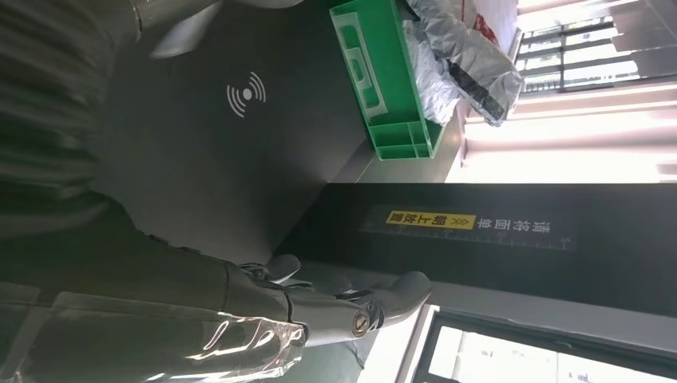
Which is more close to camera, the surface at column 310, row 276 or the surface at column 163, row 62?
surface at column 163, row 62
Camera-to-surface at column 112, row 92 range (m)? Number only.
0.250
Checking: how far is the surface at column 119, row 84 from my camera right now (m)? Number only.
0.254
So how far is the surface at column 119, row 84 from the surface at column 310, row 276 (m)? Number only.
0.241
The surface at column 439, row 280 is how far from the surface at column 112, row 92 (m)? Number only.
0.292
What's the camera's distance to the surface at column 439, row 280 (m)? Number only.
0.286
